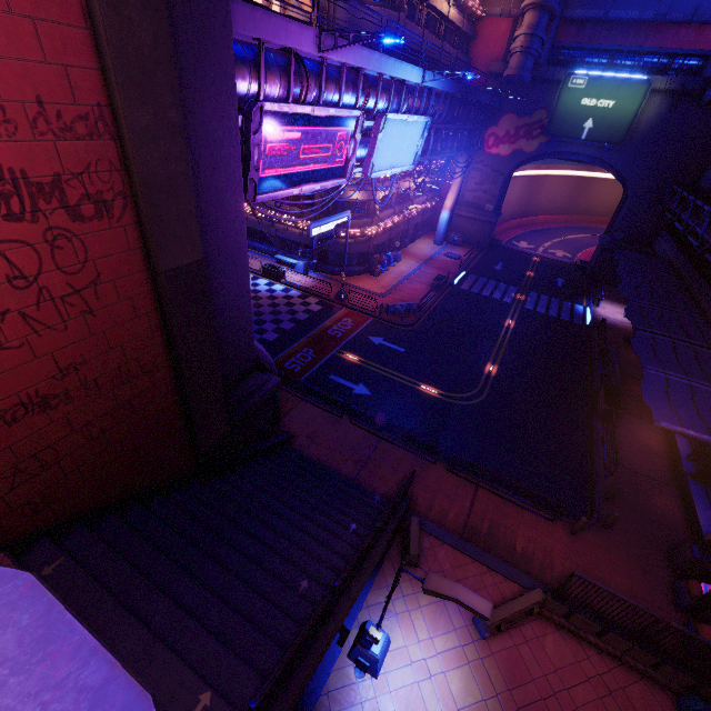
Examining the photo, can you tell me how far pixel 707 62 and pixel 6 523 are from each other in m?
54.5

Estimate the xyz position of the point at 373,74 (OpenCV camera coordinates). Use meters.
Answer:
(0.93, -14.26, 18.08)

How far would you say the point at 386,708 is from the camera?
10.1m

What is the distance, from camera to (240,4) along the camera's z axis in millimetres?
9656

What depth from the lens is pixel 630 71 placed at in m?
35.1

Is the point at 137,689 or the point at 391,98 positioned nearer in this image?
the point at 137,689

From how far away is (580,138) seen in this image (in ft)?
120

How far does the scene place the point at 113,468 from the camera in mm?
9094

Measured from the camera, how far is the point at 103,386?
8039 mm

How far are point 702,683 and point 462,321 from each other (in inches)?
913

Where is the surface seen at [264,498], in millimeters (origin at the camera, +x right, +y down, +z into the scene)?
(-3160, 4982, 12406)

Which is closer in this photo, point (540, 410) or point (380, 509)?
point (380, 509)

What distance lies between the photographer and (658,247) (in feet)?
116

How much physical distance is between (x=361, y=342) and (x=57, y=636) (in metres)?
23.7

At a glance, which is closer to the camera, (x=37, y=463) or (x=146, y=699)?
(x=146, y=699)

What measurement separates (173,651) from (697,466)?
23350mm

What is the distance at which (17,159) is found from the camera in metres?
5.45

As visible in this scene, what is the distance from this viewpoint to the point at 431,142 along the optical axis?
27.6 metres

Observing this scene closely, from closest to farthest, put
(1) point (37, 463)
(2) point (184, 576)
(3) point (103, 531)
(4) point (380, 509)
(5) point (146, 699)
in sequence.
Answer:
(5) point (146, 699) → (1) point (37, 463) → (2) point (184, 576) → (3) point (103, 531) → (4) point (380, 509)

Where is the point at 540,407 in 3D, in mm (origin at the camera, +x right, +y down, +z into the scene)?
(11439, 3195, 21984)

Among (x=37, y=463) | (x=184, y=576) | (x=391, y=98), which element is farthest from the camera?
(x=391, y=98)

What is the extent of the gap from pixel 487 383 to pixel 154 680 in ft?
69.9

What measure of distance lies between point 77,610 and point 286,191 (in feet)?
44.9
